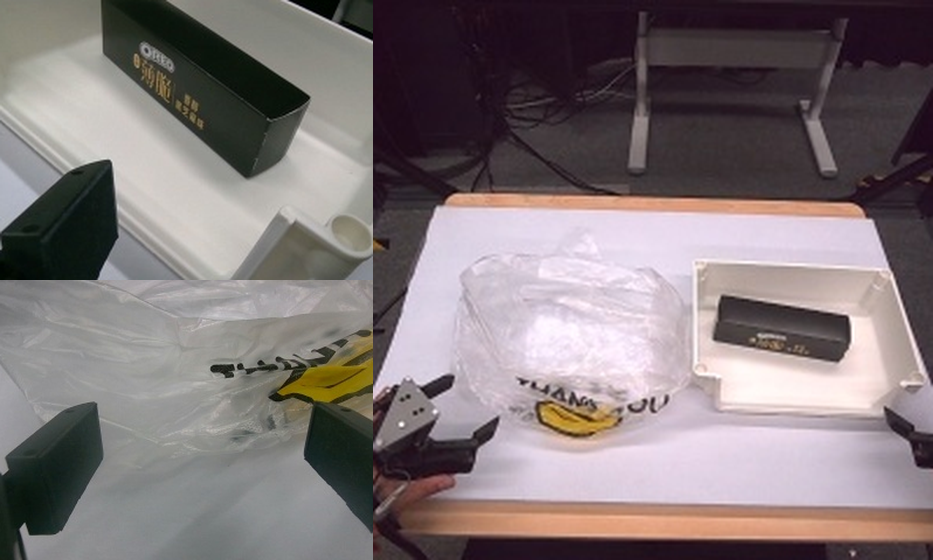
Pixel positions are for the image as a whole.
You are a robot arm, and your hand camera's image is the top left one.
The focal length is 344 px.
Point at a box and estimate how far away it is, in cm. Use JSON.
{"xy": [201, 82], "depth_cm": 23.5}
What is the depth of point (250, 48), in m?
0.322
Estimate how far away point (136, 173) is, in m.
0.231
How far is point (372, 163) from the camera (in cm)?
28.3
